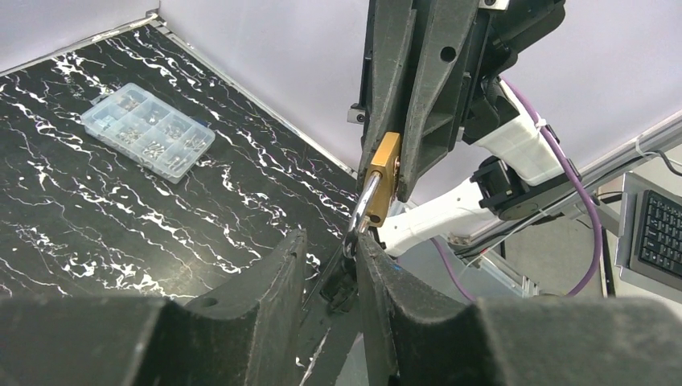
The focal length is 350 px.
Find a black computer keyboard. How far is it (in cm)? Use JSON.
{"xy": [657, 249], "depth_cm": 59.3}
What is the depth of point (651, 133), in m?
0.596
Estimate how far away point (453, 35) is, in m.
0.182
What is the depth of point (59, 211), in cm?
56.1
